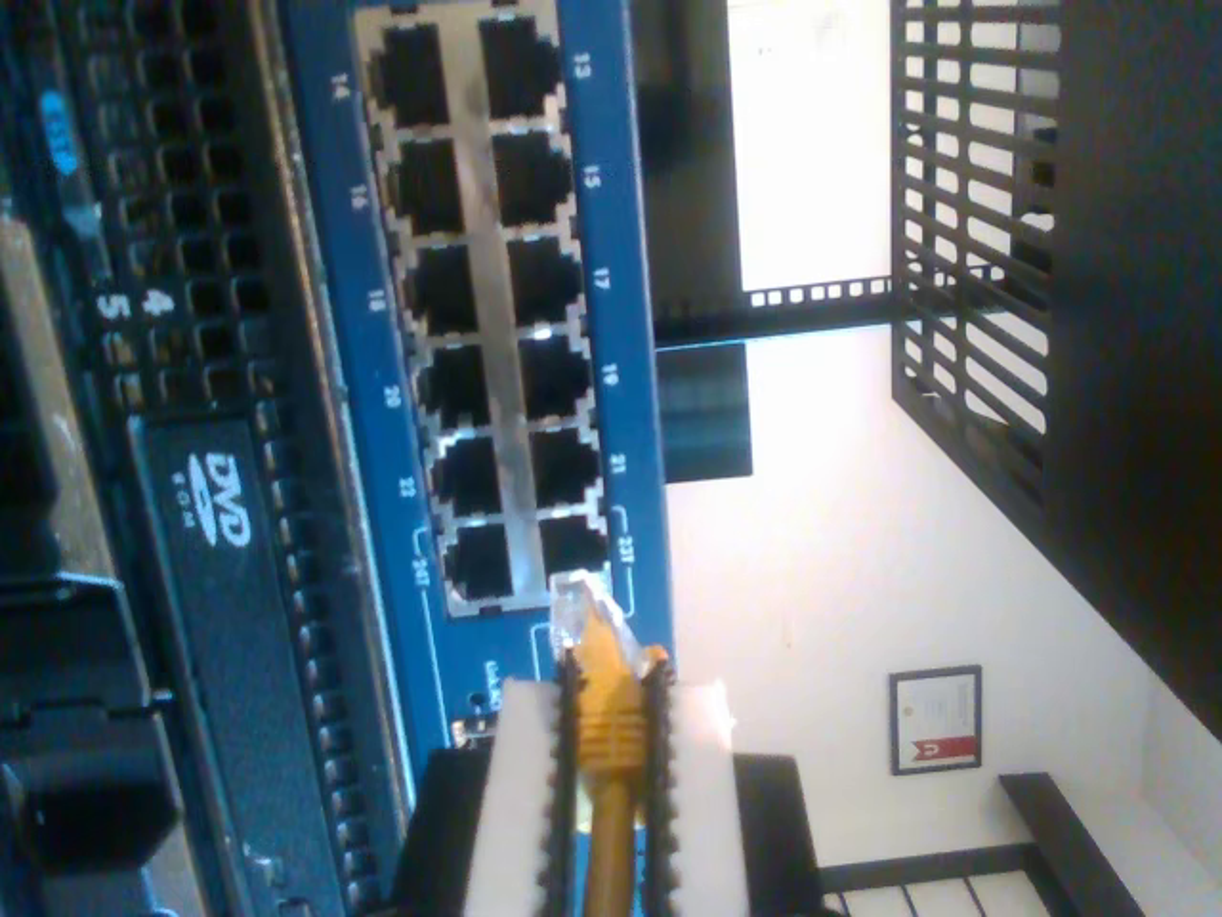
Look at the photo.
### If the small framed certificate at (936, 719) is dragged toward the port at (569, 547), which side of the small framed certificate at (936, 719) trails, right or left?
right

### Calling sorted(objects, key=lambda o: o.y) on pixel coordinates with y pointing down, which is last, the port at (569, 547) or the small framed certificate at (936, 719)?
the small framed certificate

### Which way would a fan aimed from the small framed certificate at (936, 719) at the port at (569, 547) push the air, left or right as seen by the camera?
left

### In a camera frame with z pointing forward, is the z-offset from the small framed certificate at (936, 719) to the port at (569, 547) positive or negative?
negative

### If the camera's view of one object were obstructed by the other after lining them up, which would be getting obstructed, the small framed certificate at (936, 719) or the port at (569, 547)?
the small framed certificate

